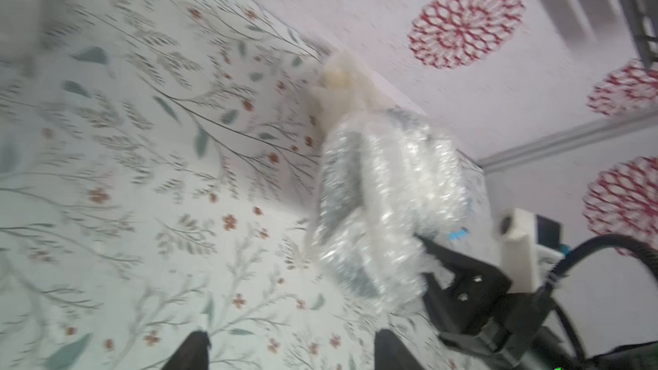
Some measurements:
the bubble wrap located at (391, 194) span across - 121 mm
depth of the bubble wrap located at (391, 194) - 220 mm
